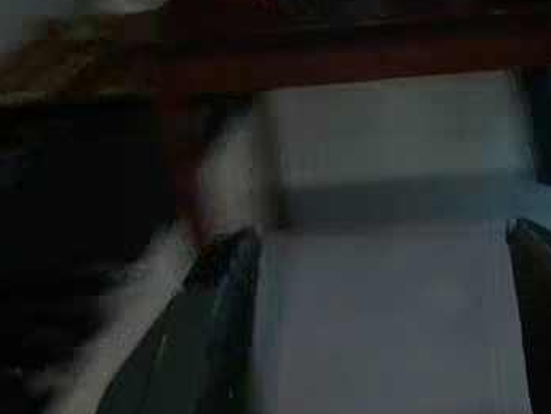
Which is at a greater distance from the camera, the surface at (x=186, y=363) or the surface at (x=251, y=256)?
Looks like the surface at (x=251, y=256).
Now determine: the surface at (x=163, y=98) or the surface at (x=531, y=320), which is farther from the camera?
My answer is the surface at (x=163, y=98).
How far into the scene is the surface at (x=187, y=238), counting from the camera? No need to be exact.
Somewhere near 35 inches.
